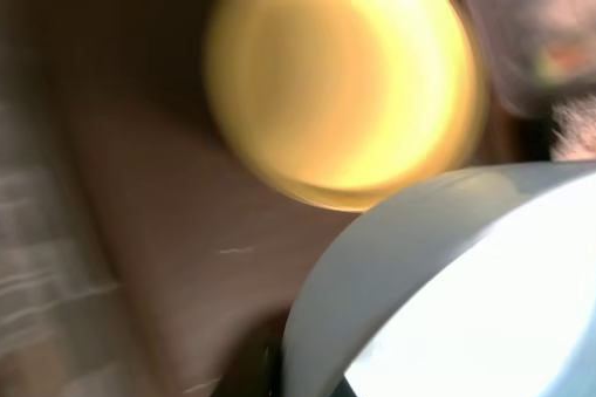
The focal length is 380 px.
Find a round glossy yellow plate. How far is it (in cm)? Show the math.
Location: (344, 89)
Opposite edges: (212, 105), (484, 105)
Span in the image = 484 − 212 = 272 px
Real span ≈ 20.9 cm
Depth = focal length × real span / span in the image = 380 × 20.9 / 272 = 29.2 cm
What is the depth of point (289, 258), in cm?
27.3
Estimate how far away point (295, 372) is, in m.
0.073
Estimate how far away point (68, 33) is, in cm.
24.4
